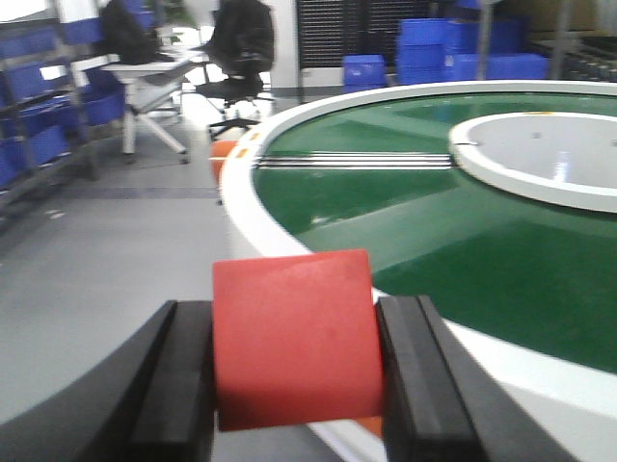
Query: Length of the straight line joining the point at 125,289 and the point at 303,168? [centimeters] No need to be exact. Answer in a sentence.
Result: The estimated distance from the point at 303,168 to the point at 125,289 is 132 centimetres.
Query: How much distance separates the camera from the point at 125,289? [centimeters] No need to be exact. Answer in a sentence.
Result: The z-distance from the camera to the point at 125,289 is 213 centimetres.
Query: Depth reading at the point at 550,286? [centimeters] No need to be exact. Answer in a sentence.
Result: In this image, the depth of the point at 550,286 is roughly 67 centimetres.
